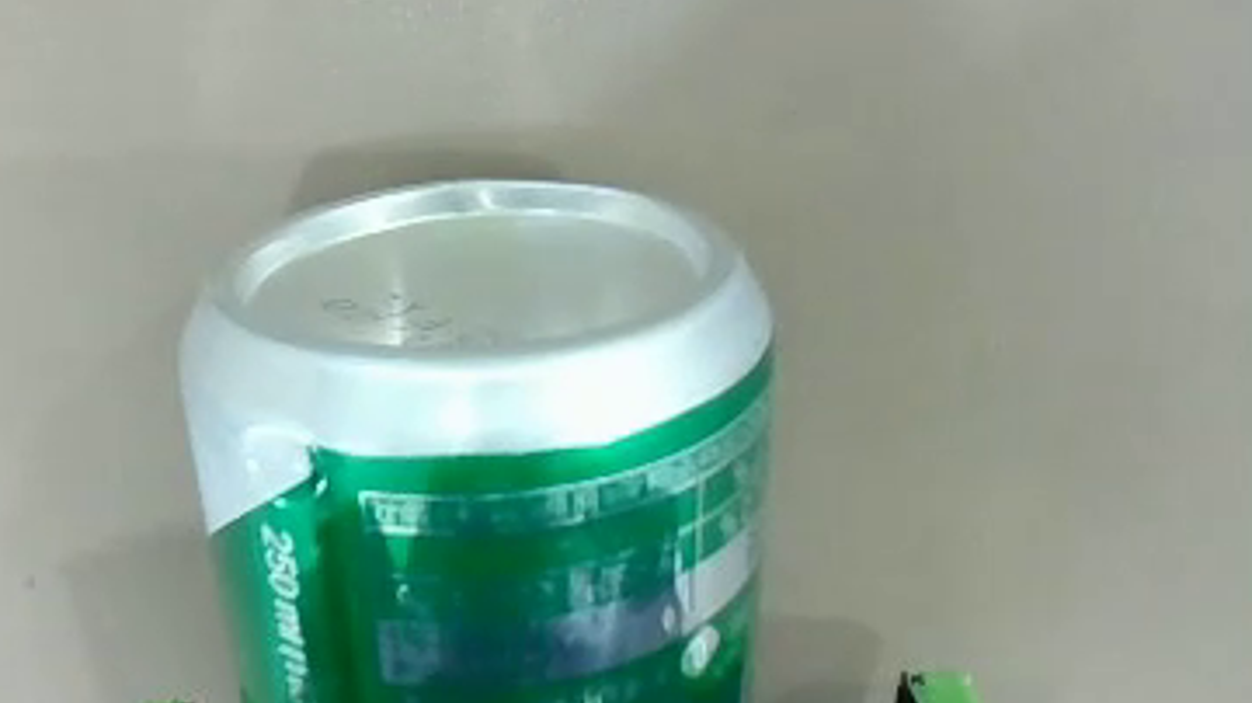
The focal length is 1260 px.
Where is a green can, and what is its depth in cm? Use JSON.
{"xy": [481, 509], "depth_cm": 9.9}
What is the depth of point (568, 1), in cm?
13.1
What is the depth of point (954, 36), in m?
0.127
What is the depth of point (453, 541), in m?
0.100
